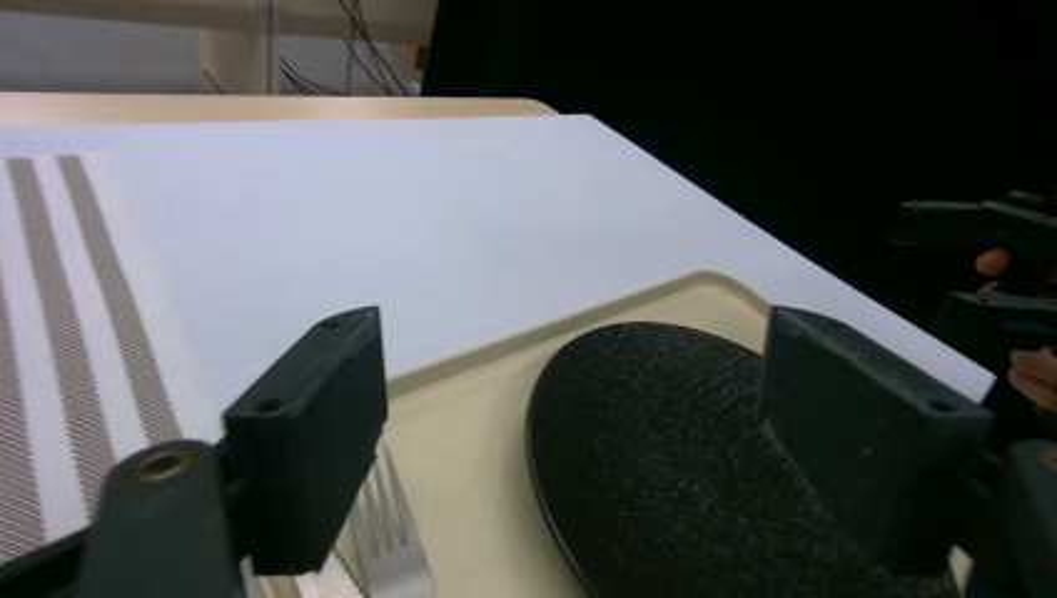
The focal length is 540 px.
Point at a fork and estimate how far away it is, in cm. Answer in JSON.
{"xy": [395, 566], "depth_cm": 20.3}
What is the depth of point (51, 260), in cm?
26.9
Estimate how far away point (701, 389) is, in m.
0.31
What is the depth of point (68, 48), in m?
1.25
